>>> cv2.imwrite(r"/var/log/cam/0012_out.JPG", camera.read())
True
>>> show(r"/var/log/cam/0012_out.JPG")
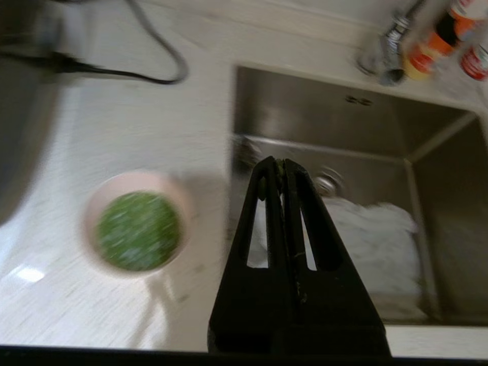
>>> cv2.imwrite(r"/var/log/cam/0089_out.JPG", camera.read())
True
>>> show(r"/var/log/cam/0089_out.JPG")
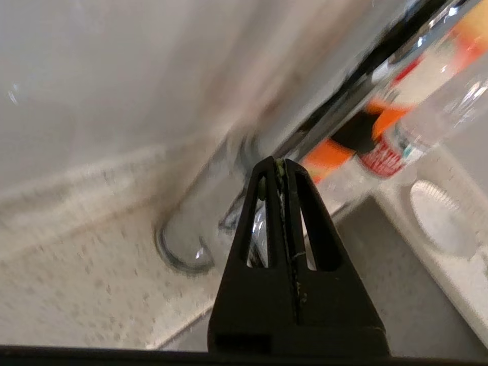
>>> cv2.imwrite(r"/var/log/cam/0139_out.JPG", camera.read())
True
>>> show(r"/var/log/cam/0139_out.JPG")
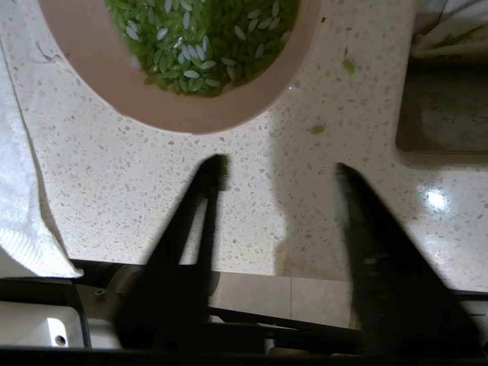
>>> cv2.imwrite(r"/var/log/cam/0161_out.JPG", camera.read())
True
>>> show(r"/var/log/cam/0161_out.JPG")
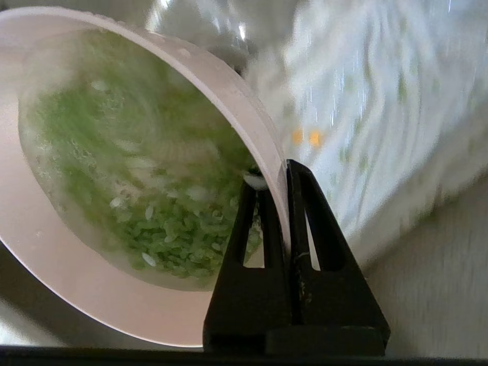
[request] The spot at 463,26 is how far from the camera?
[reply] Depth: 12.1 in.
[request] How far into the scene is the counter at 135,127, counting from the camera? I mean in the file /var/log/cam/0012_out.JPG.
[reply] Around 18.3 in.
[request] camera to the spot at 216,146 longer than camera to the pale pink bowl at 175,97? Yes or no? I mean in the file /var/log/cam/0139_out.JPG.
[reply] Yes
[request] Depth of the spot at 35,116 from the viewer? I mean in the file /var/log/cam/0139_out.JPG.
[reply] The depth is 9.6 in.
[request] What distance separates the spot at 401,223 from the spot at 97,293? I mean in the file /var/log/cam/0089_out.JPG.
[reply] Around 13.3 in, point to point.
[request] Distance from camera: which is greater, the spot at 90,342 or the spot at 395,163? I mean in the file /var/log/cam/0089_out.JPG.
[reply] Probably the spot at 395,163.
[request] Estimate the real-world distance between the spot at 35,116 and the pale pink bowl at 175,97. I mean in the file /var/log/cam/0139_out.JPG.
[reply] Estimated: 5.1 in.
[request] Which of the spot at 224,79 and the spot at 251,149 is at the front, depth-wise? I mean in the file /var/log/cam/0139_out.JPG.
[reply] The spot at 224,79, by the look of it.
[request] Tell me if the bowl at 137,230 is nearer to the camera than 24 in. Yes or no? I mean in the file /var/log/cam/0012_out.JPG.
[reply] Yes
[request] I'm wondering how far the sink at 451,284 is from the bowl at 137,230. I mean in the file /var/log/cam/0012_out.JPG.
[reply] Roughly 25.0 in.
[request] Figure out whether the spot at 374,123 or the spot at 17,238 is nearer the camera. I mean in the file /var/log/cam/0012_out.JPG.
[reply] Looks like the spot at 17,238.
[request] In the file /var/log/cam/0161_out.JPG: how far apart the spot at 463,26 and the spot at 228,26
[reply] Around 9.2 in, point to point.
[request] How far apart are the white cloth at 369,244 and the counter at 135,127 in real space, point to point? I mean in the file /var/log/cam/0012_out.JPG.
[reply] My estimate is 20.8 in.
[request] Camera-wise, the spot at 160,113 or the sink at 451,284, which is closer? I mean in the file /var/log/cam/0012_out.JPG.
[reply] That's the spot at 160,113.
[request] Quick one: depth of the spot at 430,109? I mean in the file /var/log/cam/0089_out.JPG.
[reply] Looks like 9.6 in.
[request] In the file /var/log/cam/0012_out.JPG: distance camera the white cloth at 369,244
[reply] That's 27.5 in.
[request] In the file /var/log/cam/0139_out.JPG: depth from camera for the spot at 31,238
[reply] Somewhere near 12.0 in.
